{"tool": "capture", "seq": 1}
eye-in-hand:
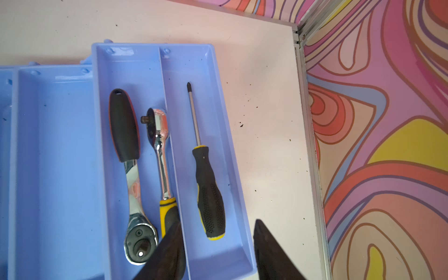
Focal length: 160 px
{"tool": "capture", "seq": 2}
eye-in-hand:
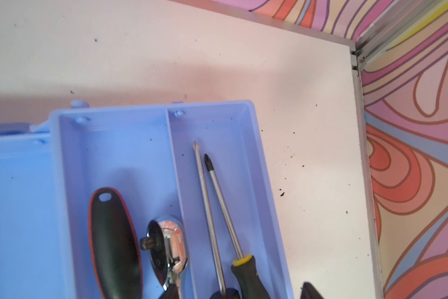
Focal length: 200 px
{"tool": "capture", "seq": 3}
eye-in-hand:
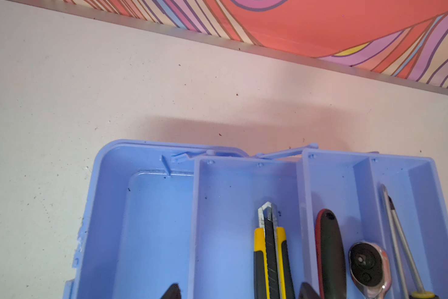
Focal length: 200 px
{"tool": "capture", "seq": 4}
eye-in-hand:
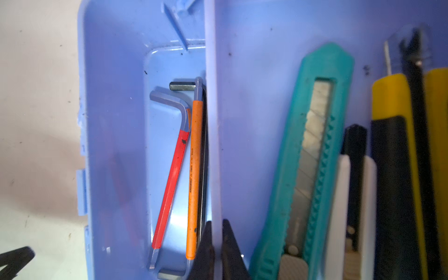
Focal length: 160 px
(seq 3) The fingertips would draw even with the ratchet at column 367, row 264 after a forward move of 4.2 cm.
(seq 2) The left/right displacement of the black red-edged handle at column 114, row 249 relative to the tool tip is 6.6 cm left.
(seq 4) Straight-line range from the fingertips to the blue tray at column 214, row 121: 6.1 cm.
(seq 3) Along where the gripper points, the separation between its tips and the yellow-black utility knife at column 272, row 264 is 6.5 cm.
